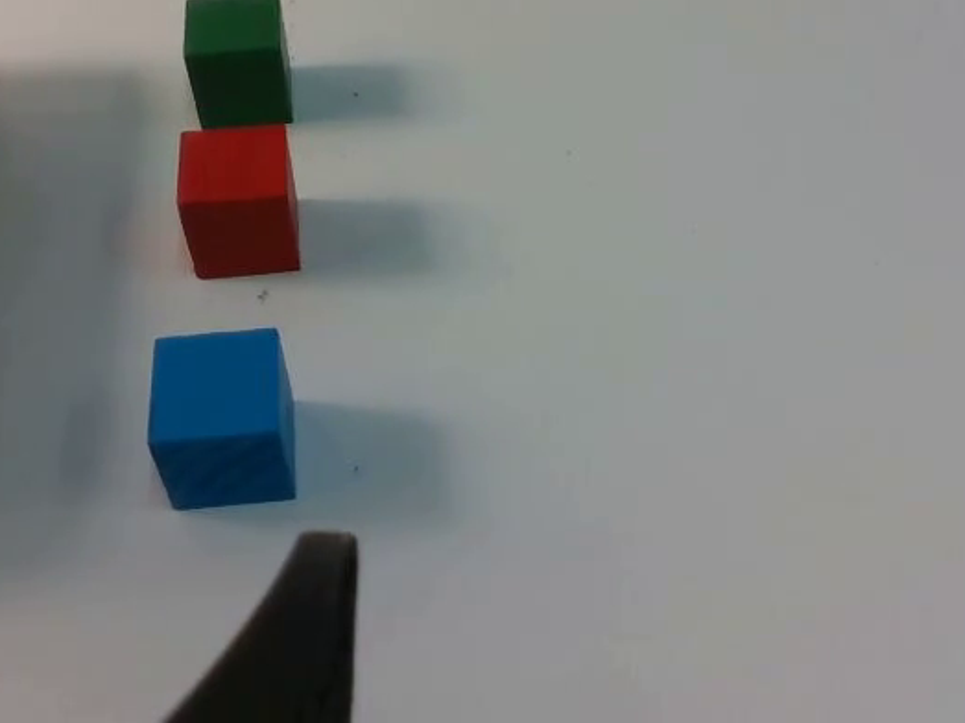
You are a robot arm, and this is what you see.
Distance between the red cube near (237, 187) and the green cube near (237, 41) please
Give it in centimetres.
10.8 centimeters
Would you mind estimating how wide the red cube near (237, 187) is? Give it in centimetres.
5.0 centimeters
How far off is the green cube near (237, 41) from whoever took this picture? Give it in centimetres.
56.6 centimeters
Depth of the red cube near (237, 187) from the viewer? Give it in centimetres.
49.5 centimeters
